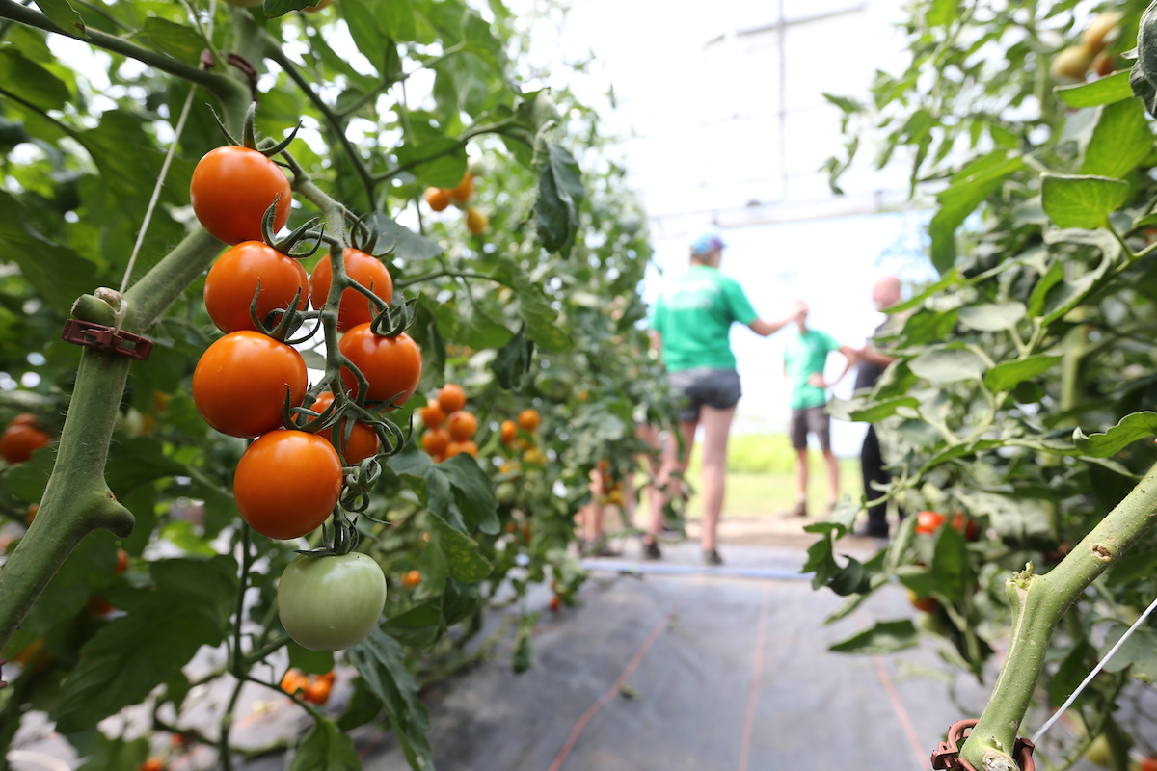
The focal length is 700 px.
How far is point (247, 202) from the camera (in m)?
0.215
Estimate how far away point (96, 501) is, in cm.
20.0
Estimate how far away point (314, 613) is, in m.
0.200
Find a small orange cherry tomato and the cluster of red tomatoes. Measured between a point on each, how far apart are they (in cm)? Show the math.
Small orange cherry tomato: at (287, 483), depth ≈ 19.2 cm
Cluster of red tomatoes: at (278, 385), depth ≈ 20.0 cm
Difference in the image plane ≈ 2.8 cm
Depth difference = 20.0 − 19.2 = 0.8 cm
Distance = √(difference in the image plane² + depth difference²) = √(2.8² + 0.8²) = 2.9 cm
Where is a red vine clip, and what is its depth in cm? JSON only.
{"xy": [106, 339], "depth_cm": 20.2}
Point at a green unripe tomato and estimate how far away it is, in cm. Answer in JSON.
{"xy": [331, 600], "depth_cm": 20.0}
